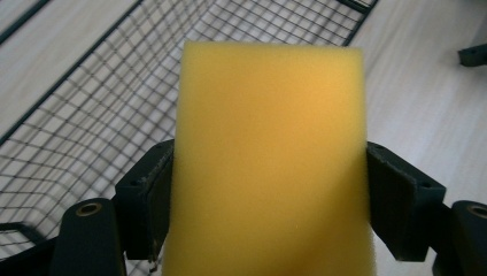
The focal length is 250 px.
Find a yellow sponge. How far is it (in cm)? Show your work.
Location: (269, 208)
Edge pixels: (175, 158), (364, 158)
Size in pixels = 364 - 175 = 189 px
Real size ≈ 6.4 cm
Distance = focal length · real size / size in pixels = 250 · 6.4 / 189 = 8.5 cm
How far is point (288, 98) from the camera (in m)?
0.084
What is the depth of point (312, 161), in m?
0.082
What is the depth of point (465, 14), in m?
0.263
